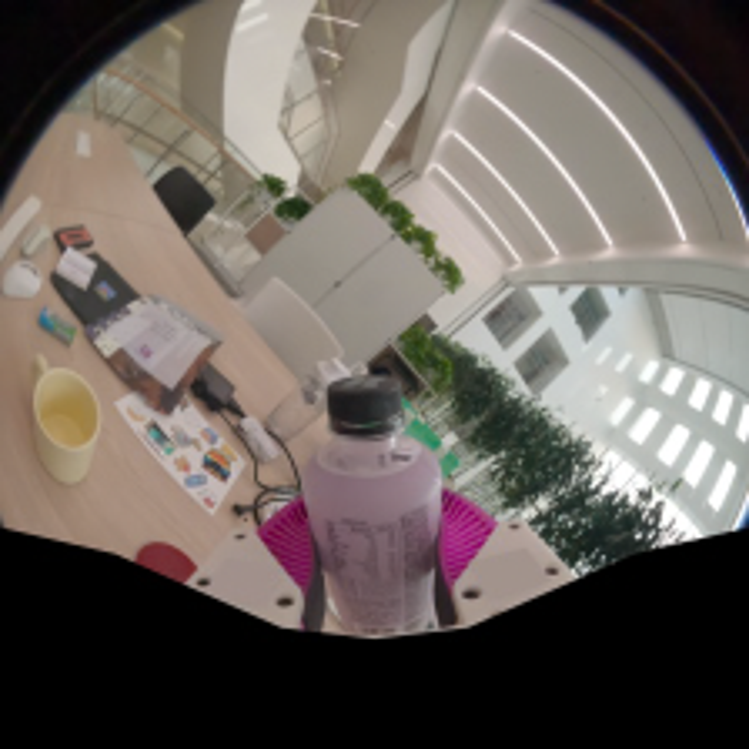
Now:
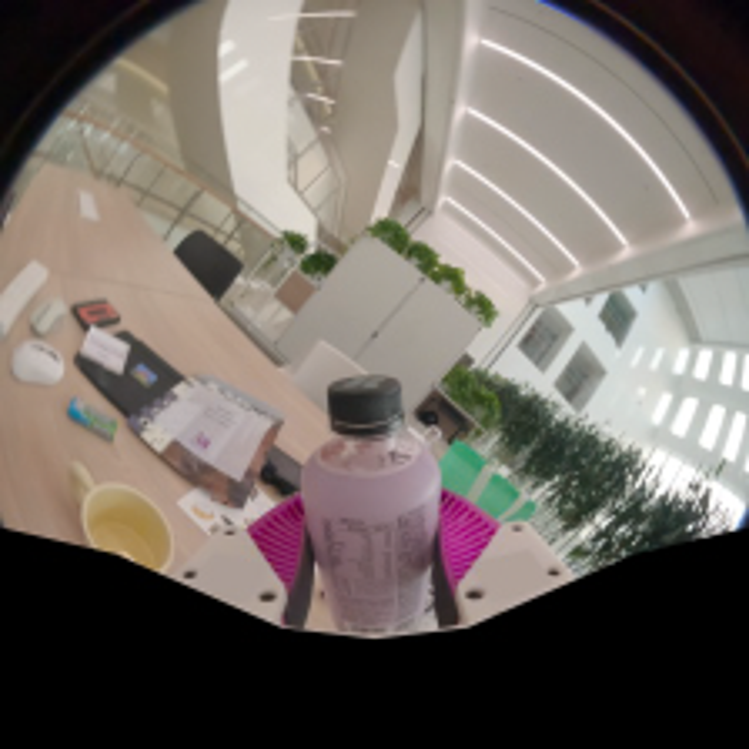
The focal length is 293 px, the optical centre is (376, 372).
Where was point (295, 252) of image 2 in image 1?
[272, 195]
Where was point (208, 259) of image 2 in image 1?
[184, 194]
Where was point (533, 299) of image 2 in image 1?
[506, 276]
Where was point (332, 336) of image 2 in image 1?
[296, 280]
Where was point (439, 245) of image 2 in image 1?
[418, 208]
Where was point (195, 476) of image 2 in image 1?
[134, 381]
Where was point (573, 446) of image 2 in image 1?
[523, 425]
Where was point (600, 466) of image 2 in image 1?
[547, 450]
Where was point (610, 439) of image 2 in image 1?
[560, 425]
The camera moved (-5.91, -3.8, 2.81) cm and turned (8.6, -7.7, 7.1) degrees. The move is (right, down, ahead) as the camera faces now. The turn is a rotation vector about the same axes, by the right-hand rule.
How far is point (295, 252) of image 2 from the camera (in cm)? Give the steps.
Match in image 1: (272, 195)
Lens distortion: too large to triangulate
Depth ~ 297.8 cm
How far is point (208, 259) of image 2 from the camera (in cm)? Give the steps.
Match in image 1: (184, 194)
Lens distortion: too large to triangulate
Depth ~ 129.5 cm
